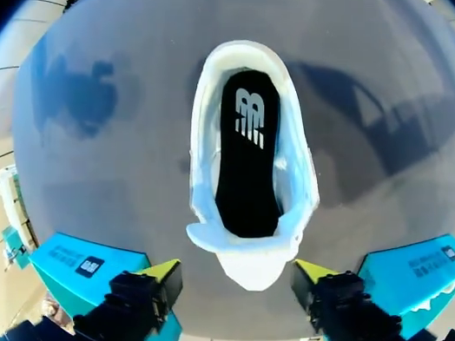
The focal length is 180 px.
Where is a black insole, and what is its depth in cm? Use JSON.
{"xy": [246, 200], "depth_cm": 19.6}
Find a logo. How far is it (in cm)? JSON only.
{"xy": [250, 106], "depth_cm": 16.2}
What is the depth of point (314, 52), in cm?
16.5
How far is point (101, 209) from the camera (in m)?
0.28
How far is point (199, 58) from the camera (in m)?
0.18
